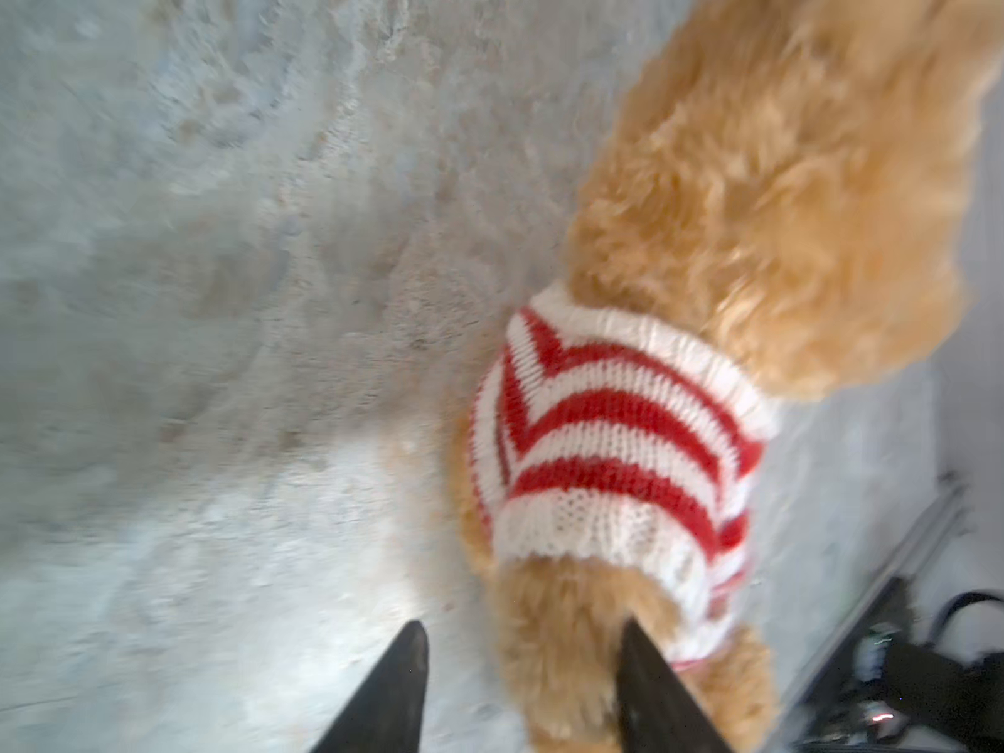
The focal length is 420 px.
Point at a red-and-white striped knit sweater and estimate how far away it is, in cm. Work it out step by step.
Position in the image: (624, 427)
Opposite edges: (581, 557), (686, 333)
Apparent span = sqrt((686 - 581)^2 + (557 - 333)^2) = 247 px
Actual span ≈ 5.6 cm
Depth = focal length * actual span / apparent span = 420 * 5.6 / 247 = 9.5 cm
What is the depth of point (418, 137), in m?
0.18
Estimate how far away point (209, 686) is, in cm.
14.3
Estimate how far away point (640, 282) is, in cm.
10.9
